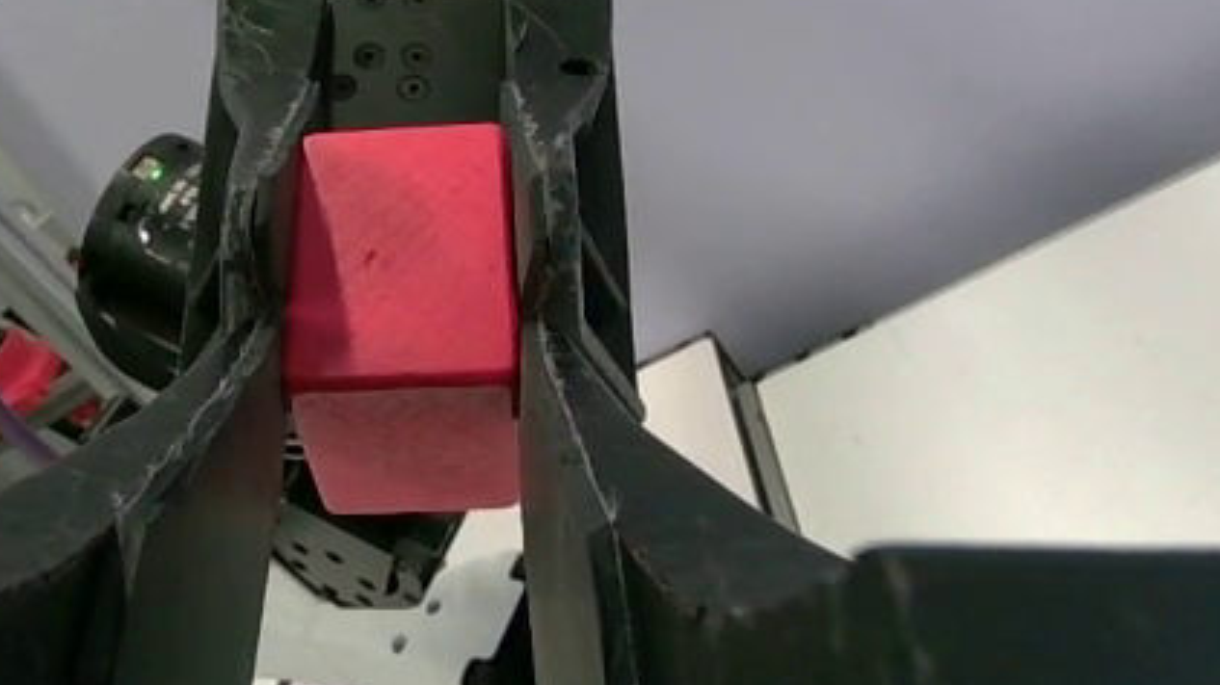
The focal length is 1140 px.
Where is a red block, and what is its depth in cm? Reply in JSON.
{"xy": [403, 255], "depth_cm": 14.8}
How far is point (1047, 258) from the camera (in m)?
0.591
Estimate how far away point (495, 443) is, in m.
0.151
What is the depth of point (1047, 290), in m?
0.574
